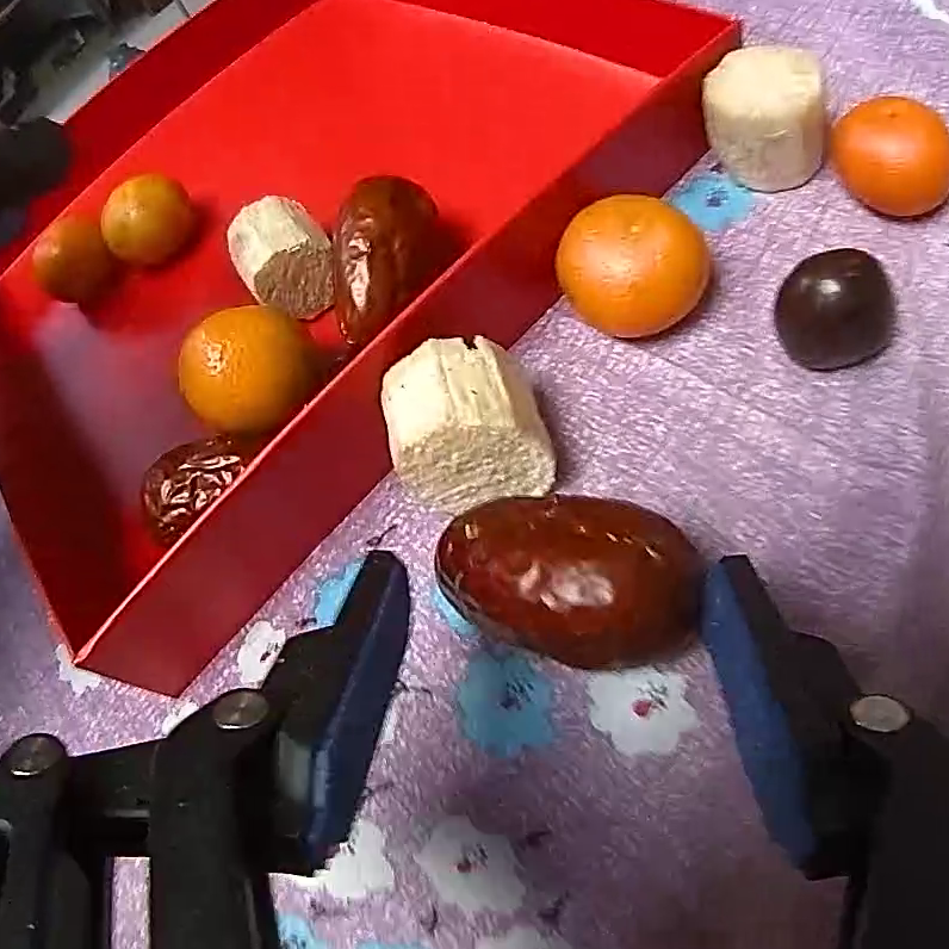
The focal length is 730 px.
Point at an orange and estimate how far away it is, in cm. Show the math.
Position in the image: (633, 264)
Edges: (593, 204), (673, 325)
Size in pixels = √((673 - 593)² + (325 - 204)²) = 145 px
Real size ≈ 3.3 cm
Distance from the camera = focal length · real size / size in pixels = 730 · 3.3 / 145 = 16.6 cm
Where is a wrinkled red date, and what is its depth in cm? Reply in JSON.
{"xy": [580, 581], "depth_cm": 10.8}
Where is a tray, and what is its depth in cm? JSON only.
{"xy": [520, 92], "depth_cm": 23.8}
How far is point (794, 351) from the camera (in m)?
0.156
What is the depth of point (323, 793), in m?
0.066
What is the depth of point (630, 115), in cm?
17.1
